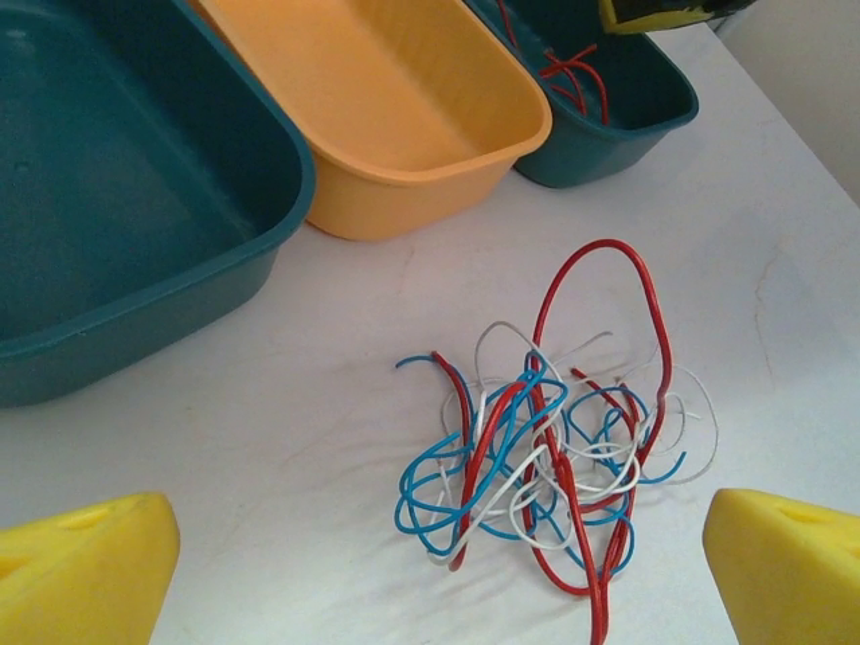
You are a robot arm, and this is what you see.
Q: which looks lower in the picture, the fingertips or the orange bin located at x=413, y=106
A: The fingertips
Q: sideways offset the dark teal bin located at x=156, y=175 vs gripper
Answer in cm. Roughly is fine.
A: Left 14 centimeters
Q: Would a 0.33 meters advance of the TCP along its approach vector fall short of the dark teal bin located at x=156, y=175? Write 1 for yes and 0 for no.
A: 0
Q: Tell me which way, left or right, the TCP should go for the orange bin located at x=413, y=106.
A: Left
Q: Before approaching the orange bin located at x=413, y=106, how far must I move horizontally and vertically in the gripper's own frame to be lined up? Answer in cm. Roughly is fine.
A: Left 2 centimeters, up 5 centimeters
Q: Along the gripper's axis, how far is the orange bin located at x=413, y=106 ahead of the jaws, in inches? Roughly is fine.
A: 13 inches
